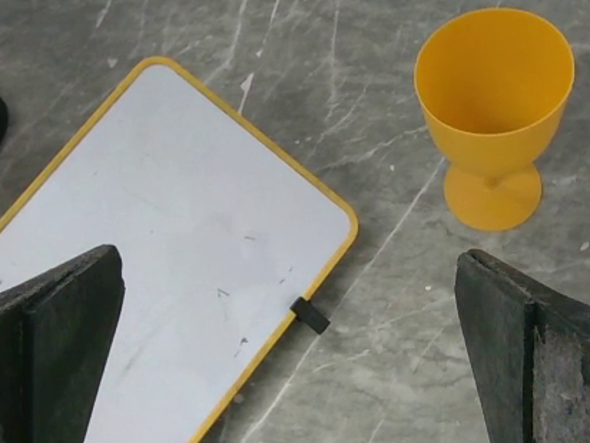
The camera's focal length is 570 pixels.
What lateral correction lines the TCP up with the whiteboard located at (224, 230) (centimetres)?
6.2cm left
